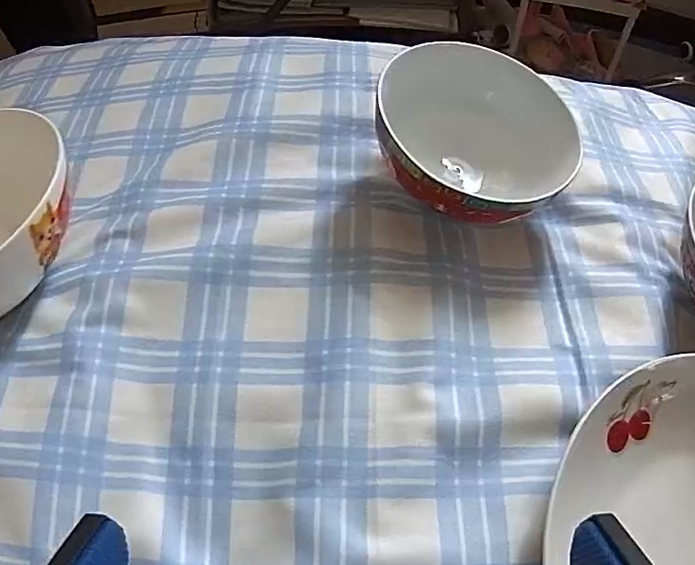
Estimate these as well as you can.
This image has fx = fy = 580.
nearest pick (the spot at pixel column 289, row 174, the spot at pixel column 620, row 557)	The spot at pixel column 620, row 557.
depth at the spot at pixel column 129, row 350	9.9 in.
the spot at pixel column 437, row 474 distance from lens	8.9 in.
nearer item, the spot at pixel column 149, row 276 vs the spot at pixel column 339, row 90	The spot at pixel column 149, row 276.
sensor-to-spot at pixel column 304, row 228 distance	11.5 in.
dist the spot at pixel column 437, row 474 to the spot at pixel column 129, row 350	5.8 in.
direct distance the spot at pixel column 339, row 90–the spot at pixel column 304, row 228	4.6 in.
